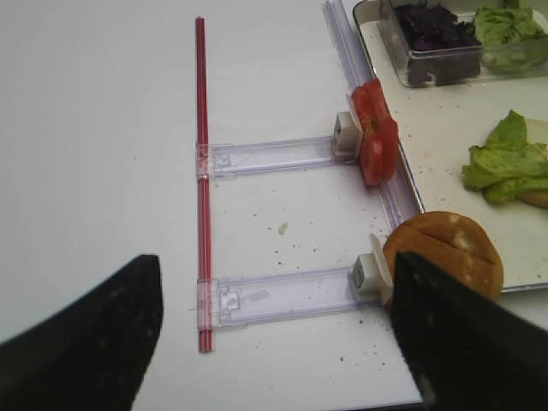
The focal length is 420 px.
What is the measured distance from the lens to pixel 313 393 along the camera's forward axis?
0.969ft

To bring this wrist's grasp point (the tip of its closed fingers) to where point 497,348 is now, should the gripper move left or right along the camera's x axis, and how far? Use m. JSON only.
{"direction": "right", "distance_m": 0.036}

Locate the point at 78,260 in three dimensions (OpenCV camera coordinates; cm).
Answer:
(-16.4, 6.3, 35.3)

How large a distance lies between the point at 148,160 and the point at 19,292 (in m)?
0.154

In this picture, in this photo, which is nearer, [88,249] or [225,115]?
[88,249]

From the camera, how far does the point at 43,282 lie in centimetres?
34.3

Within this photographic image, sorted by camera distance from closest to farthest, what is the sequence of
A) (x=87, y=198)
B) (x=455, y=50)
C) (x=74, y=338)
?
(x=74, y=338) < (x=87, y=198) < (x=455, y=50)

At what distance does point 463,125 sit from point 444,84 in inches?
2.30

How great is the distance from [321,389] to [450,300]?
240mm

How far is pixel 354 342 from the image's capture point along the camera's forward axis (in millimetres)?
313

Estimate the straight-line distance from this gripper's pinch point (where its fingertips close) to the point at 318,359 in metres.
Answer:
0.213

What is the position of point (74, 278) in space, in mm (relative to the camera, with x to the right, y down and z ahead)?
(-163, 76, 344)

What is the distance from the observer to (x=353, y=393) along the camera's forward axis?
0.295 meters

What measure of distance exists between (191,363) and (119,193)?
0.551 ft

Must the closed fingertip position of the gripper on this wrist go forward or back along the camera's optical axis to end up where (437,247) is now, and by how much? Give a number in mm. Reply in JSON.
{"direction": "forward", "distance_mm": 179}

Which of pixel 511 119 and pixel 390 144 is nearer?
pixel 390 144

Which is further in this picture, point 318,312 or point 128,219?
point 128,219

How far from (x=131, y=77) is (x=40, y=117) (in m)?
0.103

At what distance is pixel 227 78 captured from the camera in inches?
18.52

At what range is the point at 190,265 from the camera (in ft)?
1.145

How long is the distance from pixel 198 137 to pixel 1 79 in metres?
0.246

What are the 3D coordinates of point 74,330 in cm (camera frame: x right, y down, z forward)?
(-3.7, 2.7, 7.8)

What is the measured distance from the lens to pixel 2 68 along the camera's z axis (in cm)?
48.5

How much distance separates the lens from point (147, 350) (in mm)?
108

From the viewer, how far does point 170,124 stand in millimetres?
434

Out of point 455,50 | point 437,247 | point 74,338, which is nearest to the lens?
point 74,338

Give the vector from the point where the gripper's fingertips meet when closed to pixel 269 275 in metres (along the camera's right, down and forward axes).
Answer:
(-0.006, 0.046, 0.222)
